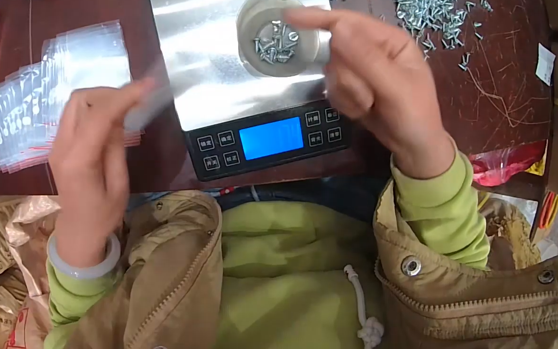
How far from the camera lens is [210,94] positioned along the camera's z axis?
0.800 ft

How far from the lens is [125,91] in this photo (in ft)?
0.51

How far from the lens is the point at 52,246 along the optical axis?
0.19 meters

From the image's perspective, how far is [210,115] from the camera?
25.2cm

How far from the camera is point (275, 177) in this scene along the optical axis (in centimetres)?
31.0

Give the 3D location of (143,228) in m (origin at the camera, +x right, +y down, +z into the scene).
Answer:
(-0.181, 0.078, 0.364)

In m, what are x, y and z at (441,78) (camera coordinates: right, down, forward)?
(0.204, -0.109, 0.305)

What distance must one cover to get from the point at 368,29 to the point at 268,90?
0.402 ft

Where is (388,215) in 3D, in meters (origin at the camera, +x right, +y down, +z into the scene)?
(0.095, 0.036, 0.237)

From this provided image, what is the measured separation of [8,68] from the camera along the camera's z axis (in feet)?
0.74

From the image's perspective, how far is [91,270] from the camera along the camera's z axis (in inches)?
8.20

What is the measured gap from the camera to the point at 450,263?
17.7 centimetres

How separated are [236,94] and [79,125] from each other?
0.14 meters

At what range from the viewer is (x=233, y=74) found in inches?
9.49

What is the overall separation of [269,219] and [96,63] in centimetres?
24.6
